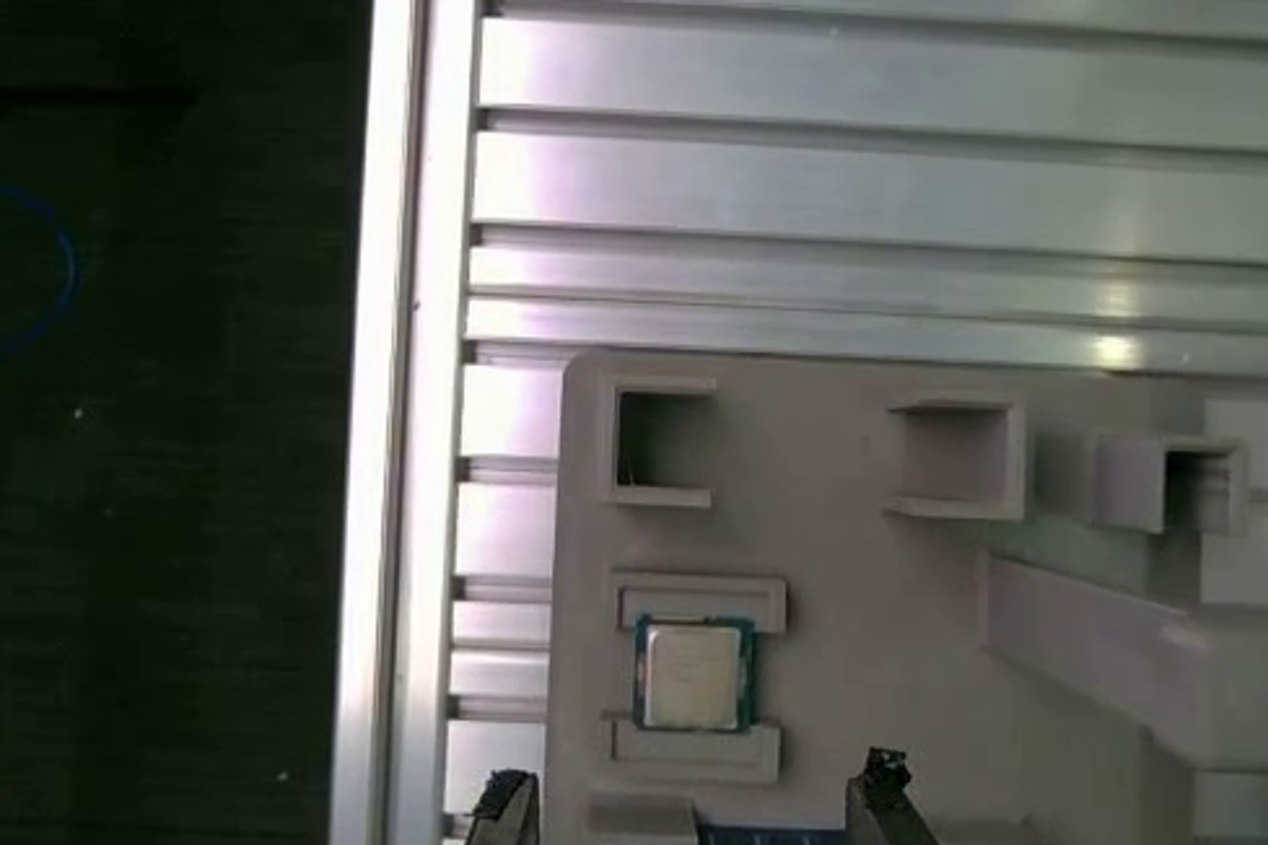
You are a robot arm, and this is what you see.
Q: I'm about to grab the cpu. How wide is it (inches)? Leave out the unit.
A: 1.5
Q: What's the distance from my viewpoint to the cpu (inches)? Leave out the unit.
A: 12.9
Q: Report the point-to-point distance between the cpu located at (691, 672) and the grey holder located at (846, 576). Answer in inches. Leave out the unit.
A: 2.4
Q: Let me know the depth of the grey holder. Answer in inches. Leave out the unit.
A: 13.5
